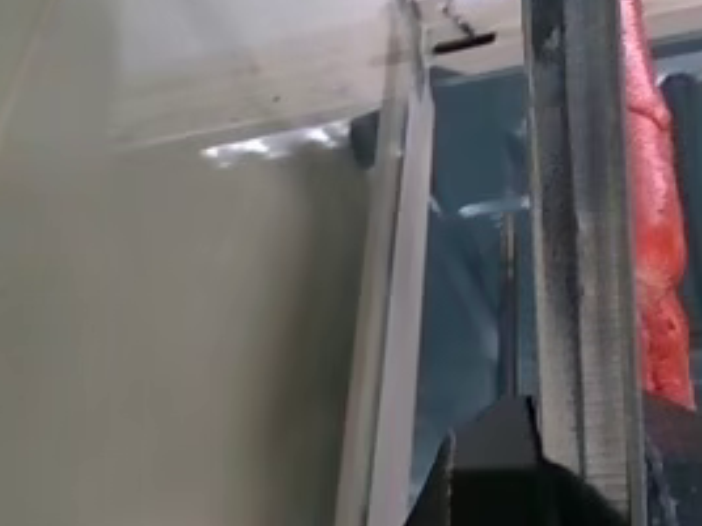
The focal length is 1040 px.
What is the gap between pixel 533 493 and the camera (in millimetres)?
68

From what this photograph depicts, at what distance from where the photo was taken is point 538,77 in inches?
3.01

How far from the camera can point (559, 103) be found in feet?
0.246

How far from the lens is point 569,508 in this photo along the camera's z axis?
67mm

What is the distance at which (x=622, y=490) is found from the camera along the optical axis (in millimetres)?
67

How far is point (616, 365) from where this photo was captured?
70 mm

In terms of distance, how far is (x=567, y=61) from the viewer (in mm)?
75

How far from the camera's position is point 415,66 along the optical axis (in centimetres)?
38.0
